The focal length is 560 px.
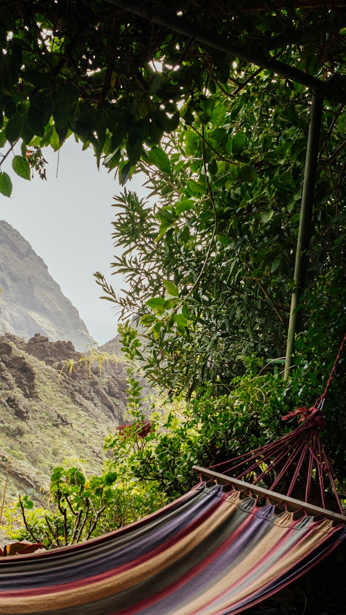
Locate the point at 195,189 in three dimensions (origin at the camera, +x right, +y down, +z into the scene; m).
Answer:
(0.08, -0.43, 2.07)

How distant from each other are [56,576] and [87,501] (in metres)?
0.75

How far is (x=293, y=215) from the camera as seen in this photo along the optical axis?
2.45 meters

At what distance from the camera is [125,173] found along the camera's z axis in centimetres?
159

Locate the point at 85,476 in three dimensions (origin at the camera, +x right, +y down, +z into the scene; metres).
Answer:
(-0.38, 0.73, 2.41)

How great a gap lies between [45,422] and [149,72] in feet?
18.4

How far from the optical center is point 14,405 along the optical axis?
631 centimetres

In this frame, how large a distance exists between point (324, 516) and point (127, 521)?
1153mm

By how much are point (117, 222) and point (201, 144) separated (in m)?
1.43

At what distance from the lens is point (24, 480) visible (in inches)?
218

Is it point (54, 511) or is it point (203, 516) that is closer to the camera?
point (203, 516)

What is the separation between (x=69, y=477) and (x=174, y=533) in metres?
0.84

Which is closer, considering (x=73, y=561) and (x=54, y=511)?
(x=73, y=561)

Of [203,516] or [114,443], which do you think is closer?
[203,516]

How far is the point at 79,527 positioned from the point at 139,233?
1.90 meters

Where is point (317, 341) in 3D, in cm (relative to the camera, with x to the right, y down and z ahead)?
(52, 12, 202)

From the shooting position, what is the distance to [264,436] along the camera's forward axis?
2.14m

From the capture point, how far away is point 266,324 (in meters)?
2.87

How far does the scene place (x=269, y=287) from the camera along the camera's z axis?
2754 mm

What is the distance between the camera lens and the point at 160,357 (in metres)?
3.58

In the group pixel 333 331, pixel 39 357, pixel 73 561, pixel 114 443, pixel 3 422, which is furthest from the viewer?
pixel 39 357

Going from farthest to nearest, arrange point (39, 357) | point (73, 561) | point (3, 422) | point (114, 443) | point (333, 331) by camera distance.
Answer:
point (39, 357) > point (3, 422) > point (114, 443) > point (333, 331) > point (73, 561)

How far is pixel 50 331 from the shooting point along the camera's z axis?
13.6 metres
